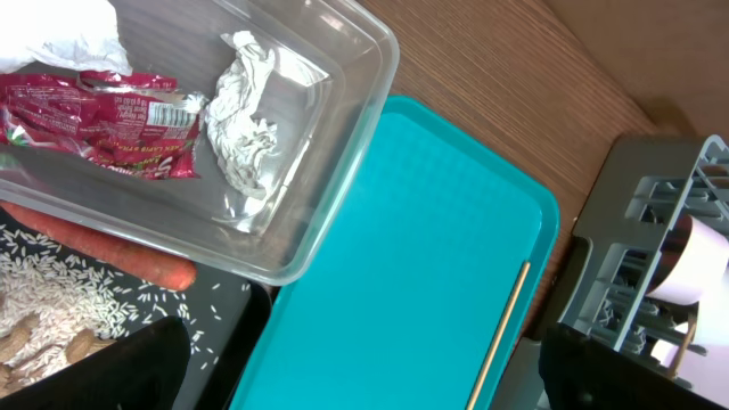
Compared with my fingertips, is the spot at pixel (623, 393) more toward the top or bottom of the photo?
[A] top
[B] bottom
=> B
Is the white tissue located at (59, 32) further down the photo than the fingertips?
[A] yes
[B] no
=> B
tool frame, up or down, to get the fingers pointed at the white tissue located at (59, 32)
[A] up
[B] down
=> A
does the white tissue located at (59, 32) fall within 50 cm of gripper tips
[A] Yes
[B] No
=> A
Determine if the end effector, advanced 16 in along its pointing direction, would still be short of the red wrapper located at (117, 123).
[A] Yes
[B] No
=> B
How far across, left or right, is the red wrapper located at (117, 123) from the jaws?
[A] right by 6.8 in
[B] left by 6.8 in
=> B
